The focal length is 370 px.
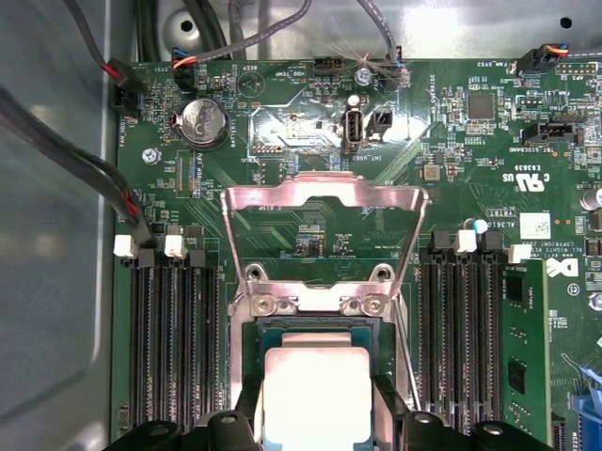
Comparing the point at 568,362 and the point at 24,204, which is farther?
the point at 568,362

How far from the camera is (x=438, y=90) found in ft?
0.540

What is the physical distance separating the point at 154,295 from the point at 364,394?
0.315 ft

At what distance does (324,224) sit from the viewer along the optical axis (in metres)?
0.163

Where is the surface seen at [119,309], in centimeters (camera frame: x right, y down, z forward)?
(-7.9, 3.5, 16.1)

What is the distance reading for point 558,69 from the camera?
6.45 inches

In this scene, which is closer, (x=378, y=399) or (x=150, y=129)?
(x=378, y=399)

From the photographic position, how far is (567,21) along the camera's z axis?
178 millimetres

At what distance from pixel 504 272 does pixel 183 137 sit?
0.148m

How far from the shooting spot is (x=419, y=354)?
0.515 ft

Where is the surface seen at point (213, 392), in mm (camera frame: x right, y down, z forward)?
(-38, 70, 159)

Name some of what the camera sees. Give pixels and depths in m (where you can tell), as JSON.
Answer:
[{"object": "memory stick", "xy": [522, 357], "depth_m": 0.139}, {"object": "cpu cover", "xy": [320, 189]}]

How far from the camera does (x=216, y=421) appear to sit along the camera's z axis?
0.340ft

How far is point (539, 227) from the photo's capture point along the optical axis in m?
0.161

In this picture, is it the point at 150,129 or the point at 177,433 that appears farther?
the point at 150,129

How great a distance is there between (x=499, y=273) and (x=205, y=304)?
0.409ft

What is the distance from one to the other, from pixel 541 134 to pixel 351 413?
0.456ft

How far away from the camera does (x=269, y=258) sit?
163 mm
